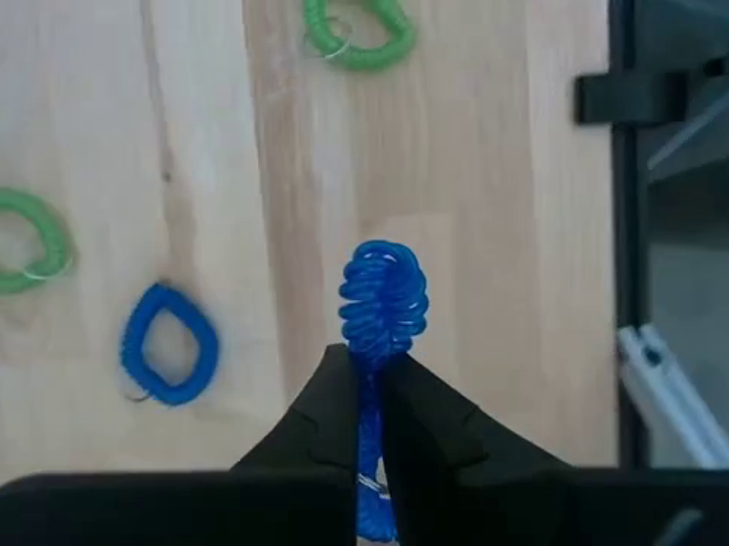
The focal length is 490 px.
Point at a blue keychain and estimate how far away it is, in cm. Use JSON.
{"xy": [163, 298], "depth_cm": 23.8}
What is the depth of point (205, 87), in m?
0.236
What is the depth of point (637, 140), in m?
0.255
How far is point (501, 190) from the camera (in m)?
0.256
